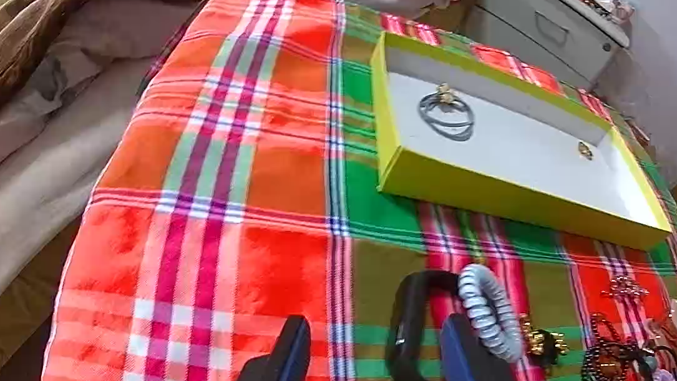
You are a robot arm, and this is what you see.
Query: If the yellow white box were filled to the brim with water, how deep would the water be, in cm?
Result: 3.0
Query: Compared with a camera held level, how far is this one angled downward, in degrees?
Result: 47
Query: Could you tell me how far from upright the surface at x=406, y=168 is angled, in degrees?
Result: 1
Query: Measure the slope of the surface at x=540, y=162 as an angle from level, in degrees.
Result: 0
